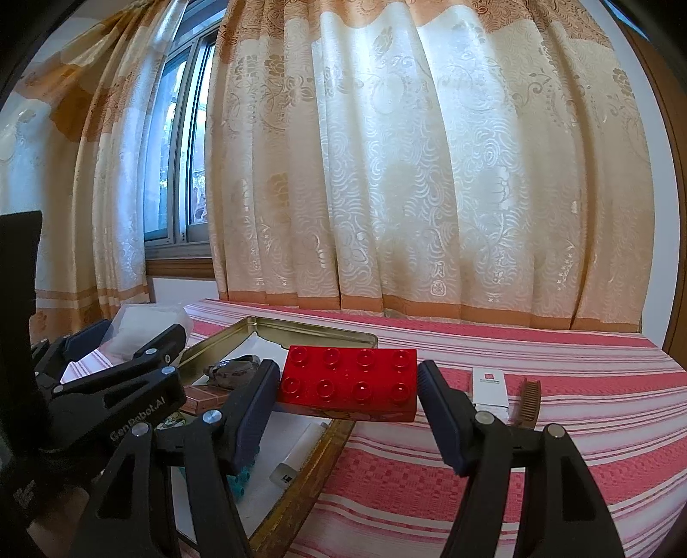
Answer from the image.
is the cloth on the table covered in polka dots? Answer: no, it's striped
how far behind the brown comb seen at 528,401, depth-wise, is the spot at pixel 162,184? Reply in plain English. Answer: 57.5 cm behind.
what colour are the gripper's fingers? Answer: the gripper's fingers are black.
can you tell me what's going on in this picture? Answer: a black gripper is holding a red studded brick over a table with a tray of odds and ends on it, in front of a curtained window.
